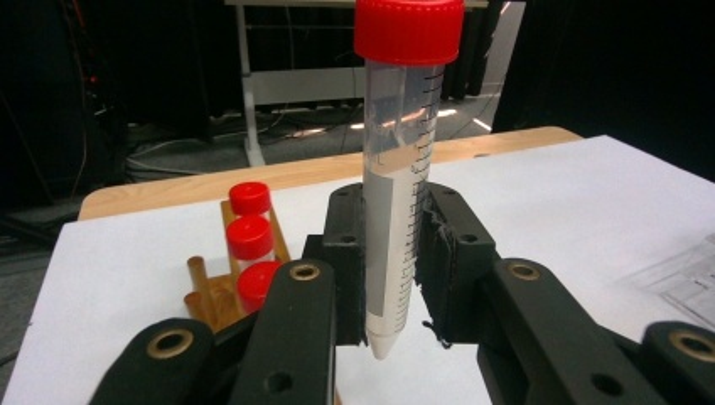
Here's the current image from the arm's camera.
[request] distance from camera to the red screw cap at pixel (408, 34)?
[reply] 59 mm
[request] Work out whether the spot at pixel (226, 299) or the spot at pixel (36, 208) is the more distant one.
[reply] The spot at pixel (36, 208)
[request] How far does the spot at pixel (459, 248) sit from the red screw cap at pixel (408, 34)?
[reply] 40 mm
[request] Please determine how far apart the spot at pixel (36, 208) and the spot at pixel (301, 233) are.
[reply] 1371 mm
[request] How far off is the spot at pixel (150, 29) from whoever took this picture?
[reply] 1447 mm
